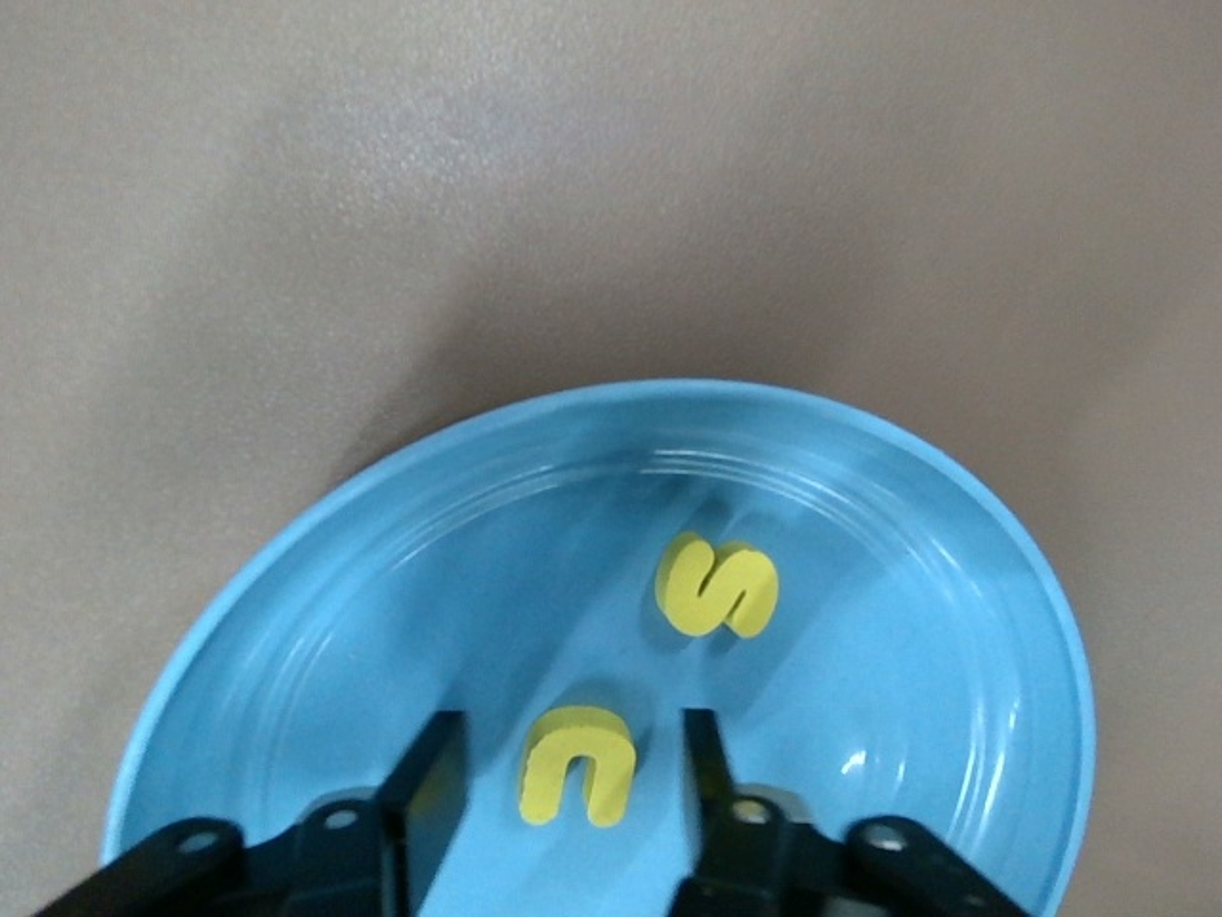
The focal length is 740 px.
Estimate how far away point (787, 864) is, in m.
0.106
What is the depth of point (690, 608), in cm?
14.8
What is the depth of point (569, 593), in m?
0.149
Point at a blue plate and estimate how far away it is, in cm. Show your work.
Pixel: (472, 574)
Endpoints: (178, 652), (1081, 644)
Span in pixels = √((1081 - 178)² + (652 - 644)²) = 903 px
Physical span ≈ 17.4 cm
Depth = focal length · physical span / span in pixels = 740 · 17.4 / 903 = 14.3 cm
